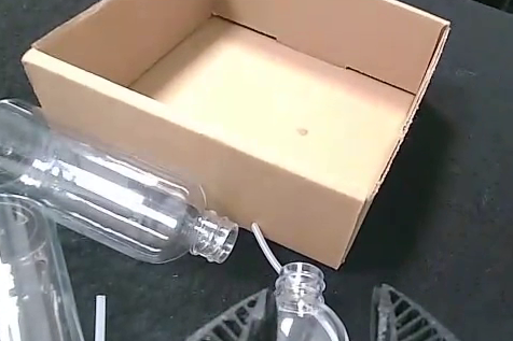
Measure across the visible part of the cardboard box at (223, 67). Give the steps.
Actual size ~ 15.7 cm
Edges: (93, 6), (397, 148)
Size in the image = sqrt((397 - 93)**2 + (148 - 6)**2) = 336 px
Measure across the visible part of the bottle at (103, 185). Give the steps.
Actual size ~ 3.4 cm
Edges: (82, 233), (118, 154)
Size in the image = sqrt((118 - 82)**2 + (233 - 154)**2) = 87 px
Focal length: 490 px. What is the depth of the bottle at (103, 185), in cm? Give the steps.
Depth = focal length * actual size / size in the image = 490 * 3.4 / 87 = 19.1 cm
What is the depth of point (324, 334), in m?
0.172
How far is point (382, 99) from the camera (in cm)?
28.3
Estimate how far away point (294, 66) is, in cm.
28.7
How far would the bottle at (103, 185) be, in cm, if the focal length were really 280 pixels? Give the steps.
Depth = focal length * actual size / size in the image = 280 * 3.4 / 87 = 10.9 cm
